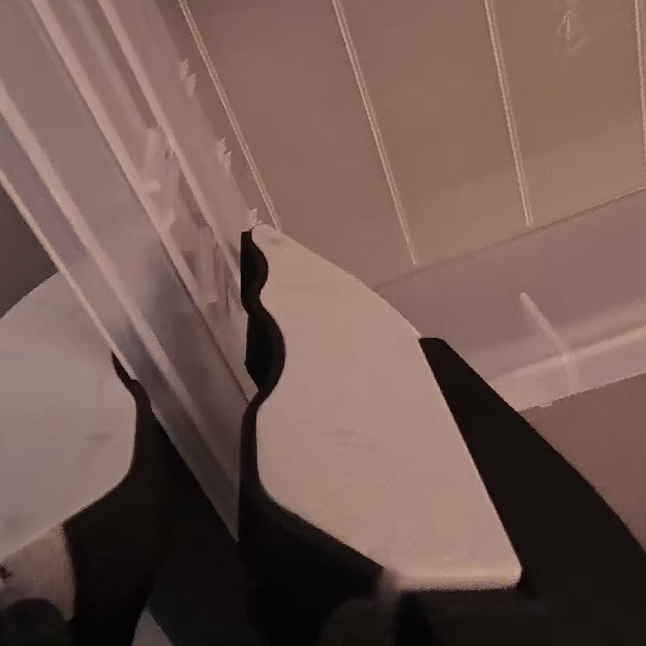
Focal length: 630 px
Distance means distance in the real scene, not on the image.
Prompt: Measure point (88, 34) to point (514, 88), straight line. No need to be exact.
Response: My estimate is 12 cm.

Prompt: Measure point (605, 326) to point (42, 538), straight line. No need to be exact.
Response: My estimate is 16 cm.

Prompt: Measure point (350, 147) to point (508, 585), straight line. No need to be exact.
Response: My estimate is 13 cm.

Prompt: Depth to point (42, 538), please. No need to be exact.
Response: Point (42, 538) sits about 6 cm away.

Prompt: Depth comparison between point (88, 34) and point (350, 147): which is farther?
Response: I'd go with point (350, 147).

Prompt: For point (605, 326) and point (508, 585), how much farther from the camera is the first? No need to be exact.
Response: By about 11 cm.

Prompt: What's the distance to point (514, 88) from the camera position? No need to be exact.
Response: 18 cm.

